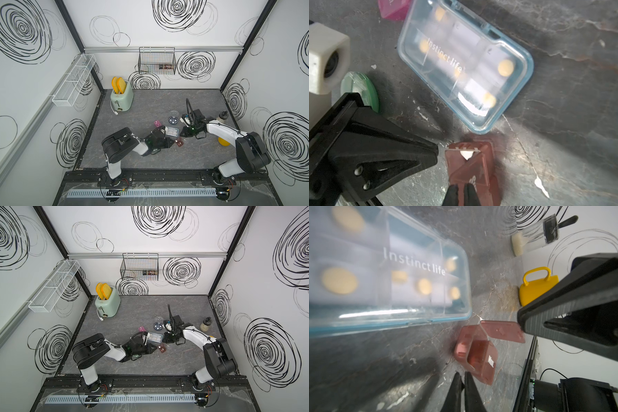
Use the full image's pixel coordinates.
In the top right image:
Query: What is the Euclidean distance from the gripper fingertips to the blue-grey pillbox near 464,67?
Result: The blue-grey pillbox near 464,67 lies roughly 0.087 m from the fingertips.
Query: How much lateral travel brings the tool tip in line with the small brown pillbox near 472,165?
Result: The lateral shift required before the jaws line up with the small brown pillbox near 472,165 is 0.008 m to the right.
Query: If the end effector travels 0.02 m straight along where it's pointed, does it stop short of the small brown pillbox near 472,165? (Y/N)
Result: Y.
